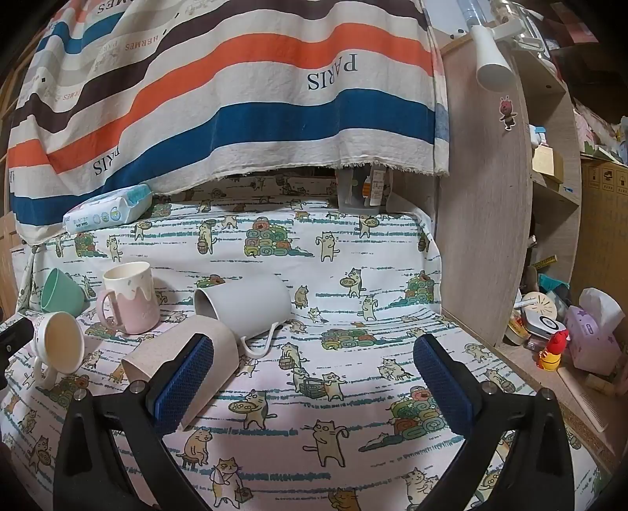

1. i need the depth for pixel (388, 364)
Roughly 26.1 centimeters
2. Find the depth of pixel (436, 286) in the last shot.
Roughly 41.3 centimeters
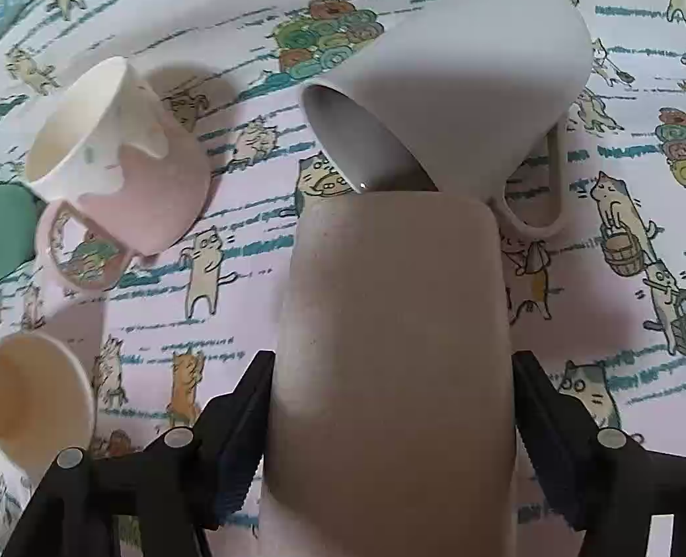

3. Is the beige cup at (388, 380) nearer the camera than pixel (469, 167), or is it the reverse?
The beige cup at (388, 380)
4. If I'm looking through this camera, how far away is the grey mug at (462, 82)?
Roughly 11.4 centimeters
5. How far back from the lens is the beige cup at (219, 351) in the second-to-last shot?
Roughly 20.9 centimeters
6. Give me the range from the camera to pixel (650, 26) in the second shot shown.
Roughly 17.4 centimeters
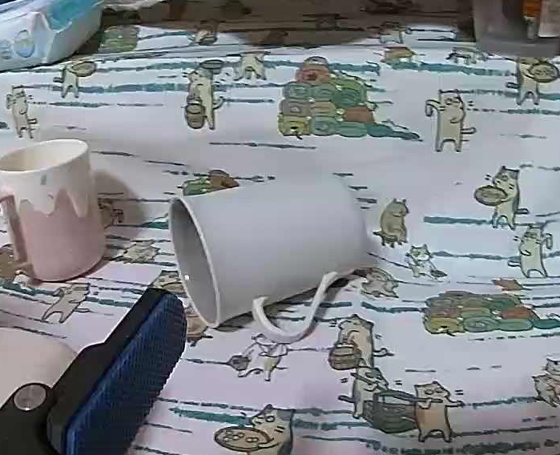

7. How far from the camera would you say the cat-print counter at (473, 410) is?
Roughly 22.5 centimeters
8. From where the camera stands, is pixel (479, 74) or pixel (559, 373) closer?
Pixel (559, 373)
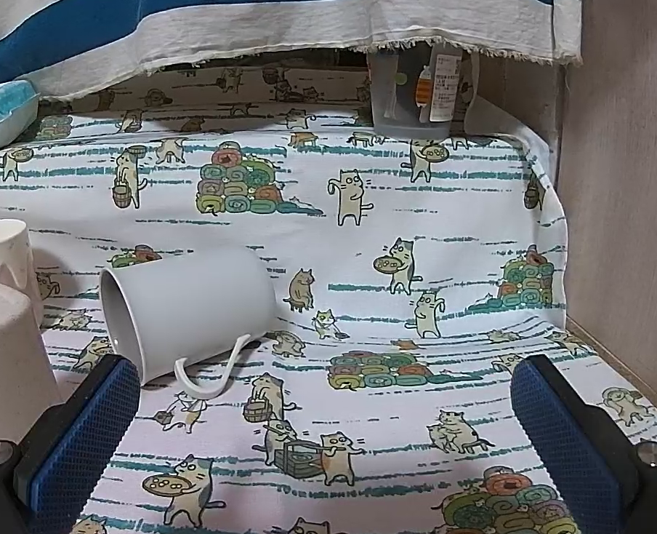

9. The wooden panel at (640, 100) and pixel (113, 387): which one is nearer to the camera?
Pixel (113, 387)
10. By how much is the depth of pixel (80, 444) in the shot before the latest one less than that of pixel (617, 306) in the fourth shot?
24.3 centimeters
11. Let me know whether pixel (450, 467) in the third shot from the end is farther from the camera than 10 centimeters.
No
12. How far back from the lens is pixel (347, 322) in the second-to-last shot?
Roughly 30.2 centimeters
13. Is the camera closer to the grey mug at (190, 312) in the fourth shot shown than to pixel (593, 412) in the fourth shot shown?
No
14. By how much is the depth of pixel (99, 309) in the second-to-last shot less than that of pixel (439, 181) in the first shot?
5.8 centimeters
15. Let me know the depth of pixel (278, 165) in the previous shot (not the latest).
Roughly 39.8 centimeters
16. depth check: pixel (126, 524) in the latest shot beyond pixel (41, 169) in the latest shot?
No
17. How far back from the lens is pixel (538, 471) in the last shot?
Roughly 21.5 centimeters
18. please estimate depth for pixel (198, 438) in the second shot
Roughly 8.0 centimeters
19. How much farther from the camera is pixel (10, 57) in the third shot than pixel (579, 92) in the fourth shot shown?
7.1 centimeters
